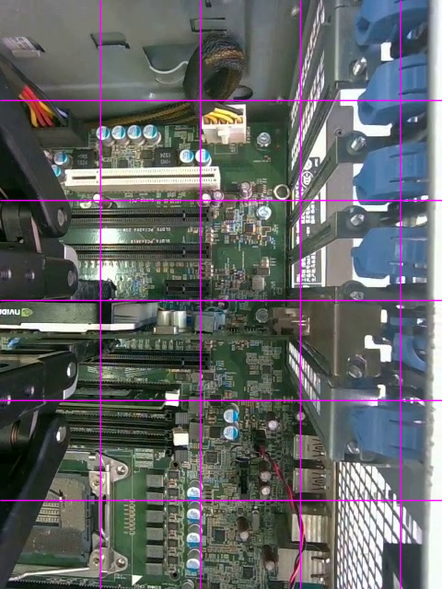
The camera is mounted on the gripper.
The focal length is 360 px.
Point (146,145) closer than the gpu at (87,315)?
no

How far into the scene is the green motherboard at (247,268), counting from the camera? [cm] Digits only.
20.7

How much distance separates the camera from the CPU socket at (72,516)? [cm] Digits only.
21.4

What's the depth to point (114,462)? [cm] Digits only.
21.3

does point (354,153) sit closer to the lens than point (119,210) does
yes

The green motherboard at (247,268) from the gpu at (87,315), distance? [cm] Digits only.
10.1

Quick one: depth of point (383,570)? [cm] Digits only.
8.3

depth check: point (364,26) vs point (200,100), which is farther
point (200,100)

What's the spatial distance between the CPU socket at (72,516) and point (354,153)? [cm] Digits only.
24.2

